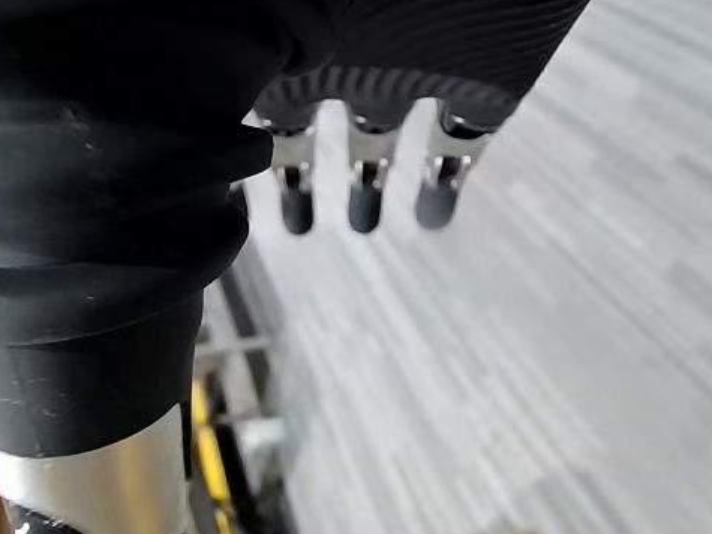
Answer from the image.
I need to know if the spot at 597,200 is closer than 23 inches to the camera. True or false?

False

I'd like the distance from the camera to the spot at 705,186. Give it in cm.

61.3 centimetres

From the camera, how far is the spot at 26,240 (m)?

0.047 metres

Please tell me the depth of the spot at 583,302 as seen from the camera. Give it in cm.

76.7 centimetres

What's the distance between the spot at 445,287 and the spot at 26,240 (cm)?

101.0 centimetres

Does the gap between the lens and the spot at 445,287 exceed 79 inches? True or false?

False

